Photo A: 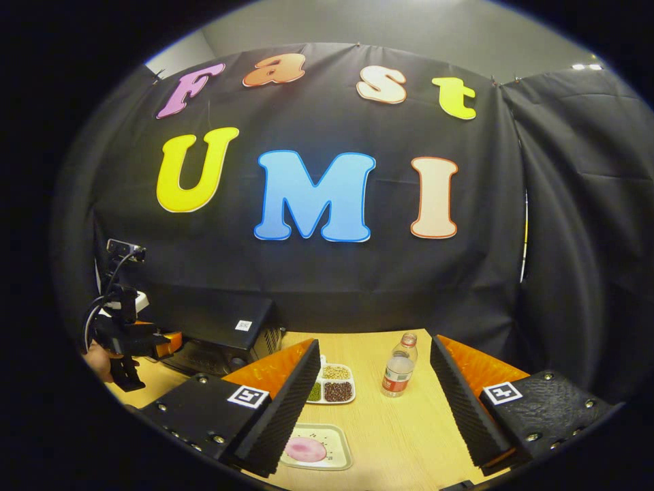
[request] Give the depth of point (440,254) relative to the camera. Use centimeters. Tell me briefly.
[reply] Maybe 58.1 centimetres.
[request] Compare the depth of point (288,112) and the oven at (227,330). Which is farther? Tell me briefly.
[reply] Point (288,112), by depth.
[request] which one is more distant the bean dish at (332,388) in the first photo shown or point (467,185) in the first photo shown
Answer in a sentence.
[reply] Point (467,185) in the first photo shown is more distant.
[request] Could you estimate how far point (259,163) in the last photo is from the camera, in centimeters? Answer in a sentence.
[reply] I'd say 54.5 centimetres.
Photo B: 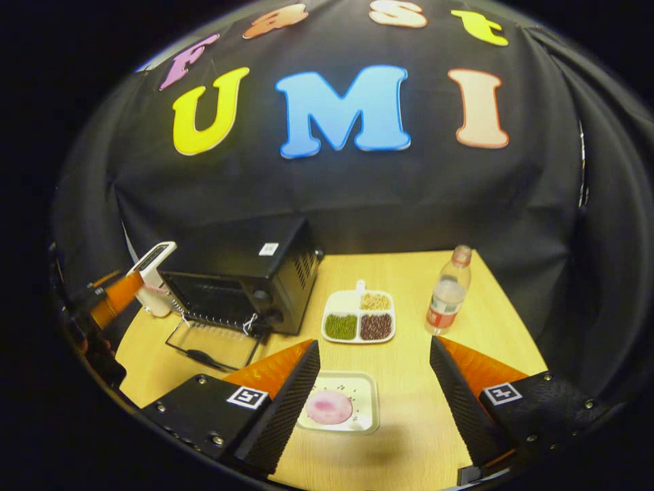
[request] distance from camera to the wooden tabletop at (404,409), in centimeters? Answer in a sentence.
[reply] I'd say 23.8 centimetres.
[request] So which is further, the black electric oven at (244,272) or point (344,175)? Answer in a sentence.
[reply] My answer is point (344,175).
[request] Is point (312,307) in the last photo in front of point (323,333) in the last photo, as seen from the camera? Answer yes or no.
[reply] No
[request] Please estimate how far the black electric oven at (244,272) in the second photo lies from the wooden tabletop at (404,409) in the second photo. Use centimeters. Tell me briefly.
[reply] Best guess: 37.2 centimetres.
